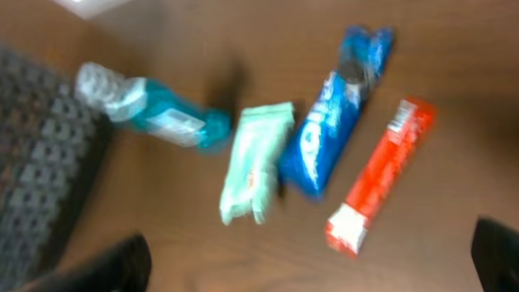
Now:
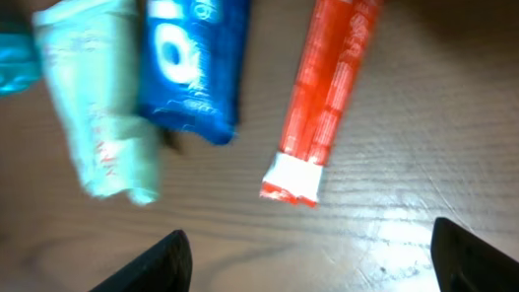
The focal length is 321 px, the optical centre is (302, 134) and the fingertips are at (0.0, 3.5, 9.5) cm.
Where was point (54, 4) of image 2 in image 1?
[258, 106]
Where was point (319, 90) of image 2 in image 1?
[375, 174]
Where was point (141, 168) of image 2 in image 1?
[264, 188]
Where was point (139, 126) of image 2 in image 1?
[273, 170]
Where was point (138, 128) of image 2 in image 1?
[272, 170]
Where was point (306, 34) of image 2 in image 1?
[376, 145]
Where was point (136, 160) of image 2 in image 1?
[264, 184]
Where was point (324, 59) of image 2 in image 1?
[382, 157]
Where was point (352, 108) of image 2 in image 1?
[390, 202]
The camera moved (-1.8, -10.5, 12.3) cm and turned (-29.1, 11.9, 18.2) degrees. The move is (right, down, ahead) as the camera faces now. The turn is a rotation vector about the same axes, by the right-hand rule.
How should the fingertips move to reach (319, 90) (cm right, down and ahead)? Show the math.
In image 1: (375, 174)
Lens distortion: small
Without the rotation = (375, 174) rotated by (29.1, -11.9, -18.2) degrees = (292, -8)
Disparity in y = -8 - 90 = -98 px
Pixels from centre = -8 - 134 = -142 px
Depth = (focal length · move down - pixels from centre · move ahead) / disparity = (321 · (-10.5) - (-142) · 12.3) / (-98) = (-3370.5 - (-1746.6)) / (-98) = -1623.9 / (-98) = 16.6 cm
Right of the camera = (x - centre x) · depth / focal length = (319 - 302) · 16.6 / 321 = 0.9 cm
Down from the camera = (y - centre y) · depth / focal length = (90 - 134) · 16.6 / 321 = -2.3 cm
Offset = (right, down, depth) - fingertips = (0.9, -2.3, 16.6) - (0.0, 3.5, 9.5) = (0.9, -5.8, 7.1) cm
Would closing now pinch that exact spot? no
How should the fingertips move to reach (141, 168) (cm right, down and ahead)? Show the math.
In image 1: (264, 188)
Lens distortion: small
Without the rotation = (264, 188) rotated by (29.1, -11.9, -18.2) degrees = (184, 43)
Disparity in y = 43 - 168 = -125 px
Pixels from centre = 43 - 134 = -91 px
Depth = (focal length · move down - pixels from centre · move ahead) / disparity = (321 · (-10.5) - (-91) · 12.3) / (-125) = (-3370.5 - (-1119.3)) / (-125) = -2251.2 / (-125) = 18.0 cm
Right of the camera = (x - centre x) · depth / focal length = (141 - 302) · 18.0 / 321 = -9.0 cm
Down from the camera = (y - centre y) · depth / focal length = (168 - 134) · 18.0 / 321 = 1.9 cm
Offset = (right, down, depth) - fingertips = (-9.0, 1.9, 18.0) - (0.0, 3.5, 9.5) = (-9.0, -1.6, 8.5) cm
Would closing now pinch that exact spot? no
